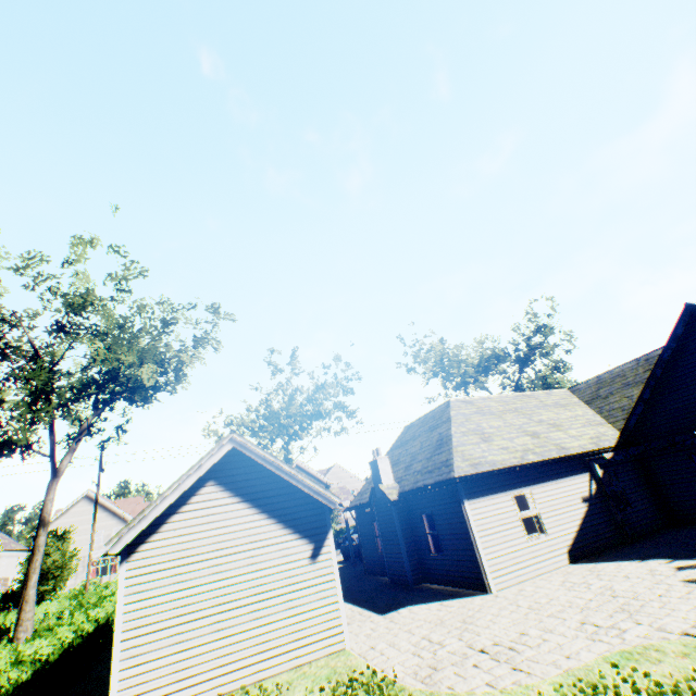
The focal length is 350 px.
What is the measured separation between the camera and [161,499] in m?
8.52

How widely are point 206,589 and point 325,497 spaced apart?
11.7ft

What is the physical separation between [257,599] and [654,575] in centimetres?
1041

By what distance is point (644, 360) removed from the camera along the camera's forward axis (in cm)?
1948

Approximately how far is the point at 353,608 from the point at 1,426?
2253cm

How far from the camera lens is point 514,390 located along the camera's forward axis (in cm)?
3841

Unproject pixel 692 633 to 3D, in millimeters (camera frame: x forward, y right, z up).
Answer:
(6051, 5985, -4964)

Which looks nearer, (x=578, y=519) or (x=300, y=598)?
(x=300, y=598)

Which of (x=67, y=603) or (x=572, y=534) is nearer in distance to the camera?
(x=572, y=534)

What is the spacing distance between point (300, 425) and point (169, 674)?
79.5 ft

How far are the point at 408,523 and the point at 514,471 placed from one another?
518 centimetres

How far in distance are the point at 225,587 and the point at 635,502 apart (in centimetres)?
1618

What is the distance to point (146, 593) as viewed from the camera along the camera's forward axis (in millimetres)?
8070

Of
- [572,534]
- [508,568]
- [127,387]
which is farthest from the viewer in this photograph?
[127,387]

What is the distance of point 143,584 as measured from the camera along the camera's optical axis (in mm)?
8125

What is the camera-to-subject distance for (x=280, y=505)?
991 cm

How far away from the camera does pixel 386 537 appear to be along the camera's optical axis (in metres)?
15.7

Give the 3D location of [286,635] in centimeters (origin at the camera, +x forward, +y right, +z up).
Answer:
(858, -151, -709)

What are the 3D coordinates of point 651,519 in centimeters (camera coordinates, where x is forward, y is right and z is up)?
(1441, 1259, -709)

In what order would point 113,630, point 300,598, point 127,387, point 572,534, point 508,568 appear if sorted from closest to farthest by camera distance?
1. point 300,598
2. point 508,568
3. point 572,534
4. point 113,630
5. point 127,387

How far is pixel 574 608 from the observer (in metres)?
8.23

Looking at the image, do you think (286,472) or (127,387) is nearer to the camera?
(286,472)

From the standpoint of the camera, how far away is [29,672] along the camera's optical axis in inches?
348
